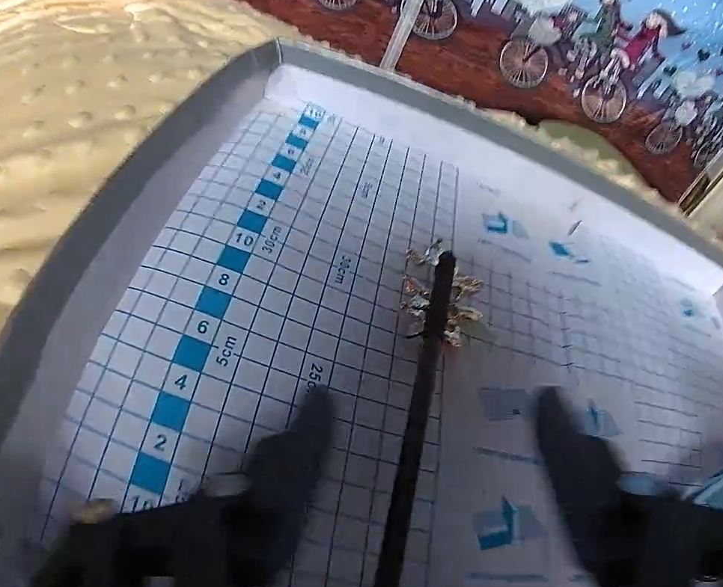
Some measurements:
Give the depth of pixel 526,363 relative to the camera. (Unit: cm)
Somewhere near 17.5 cm.

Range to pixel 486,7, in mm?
I'd say 651 mm.

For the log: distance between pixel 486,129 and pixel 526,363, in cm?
Somewhere around 12.7 cm.

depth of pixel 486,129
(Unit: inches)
9.0 in or so.

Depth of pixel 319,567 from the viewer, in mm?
I'd say 111 mm.

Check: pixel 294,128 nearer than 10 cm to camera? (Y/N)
N.

